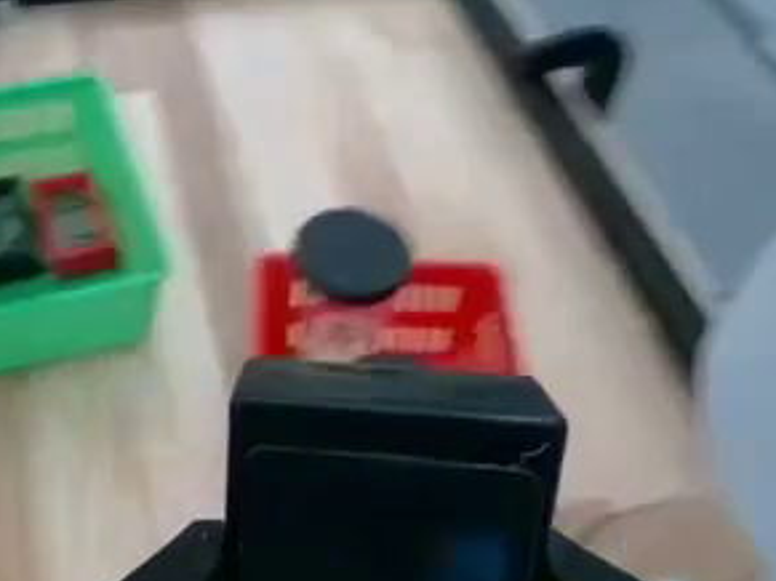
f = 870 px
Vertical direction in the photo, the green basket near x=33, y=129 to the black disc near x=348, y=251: down.
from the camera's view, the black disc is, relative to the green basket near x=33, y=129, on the right.
